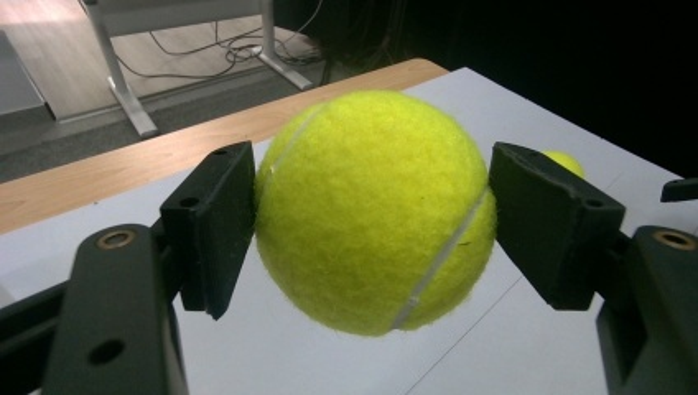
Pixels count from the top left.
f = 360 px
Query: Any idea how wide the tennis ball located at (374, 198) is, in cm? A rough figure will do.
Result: Something like 7 cm.
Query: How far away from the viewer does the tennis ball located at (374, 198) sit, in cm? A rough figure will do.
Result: The camera is 9 cm from the tennis ball located at (374, 198).
